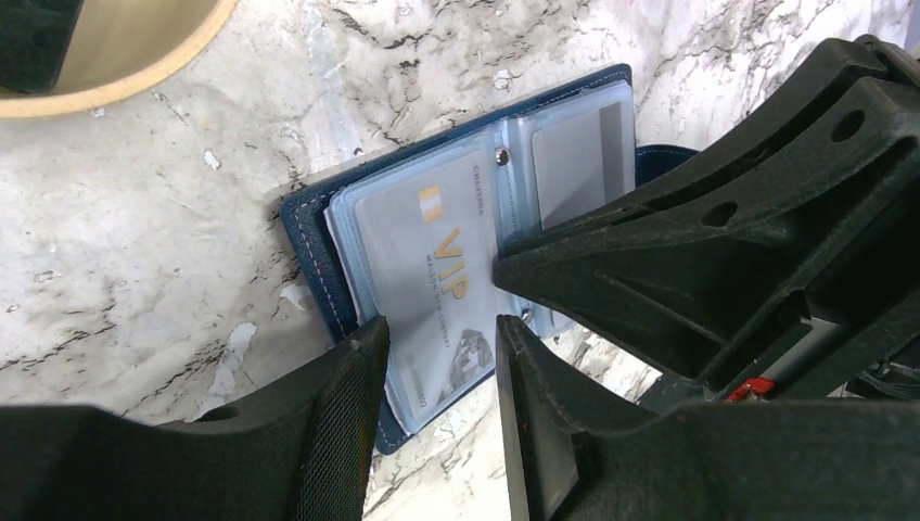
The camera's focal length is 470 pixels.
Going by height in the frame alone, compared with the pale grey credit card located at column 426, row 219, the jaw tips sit lower.
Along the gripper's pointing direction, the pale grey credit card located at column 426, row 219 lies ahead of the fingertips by 0.03 meters.
